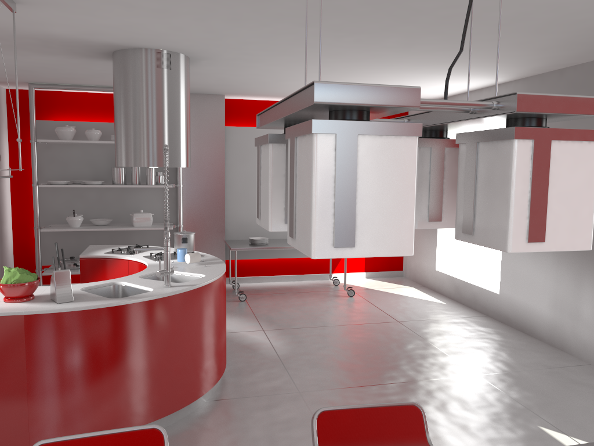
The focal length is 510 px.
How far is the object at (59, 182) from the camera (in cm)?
602.8
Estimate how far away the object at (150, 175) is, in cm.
623.0
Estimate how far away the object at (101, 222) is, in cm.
637.1
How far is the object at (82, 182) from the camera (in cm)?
629.3
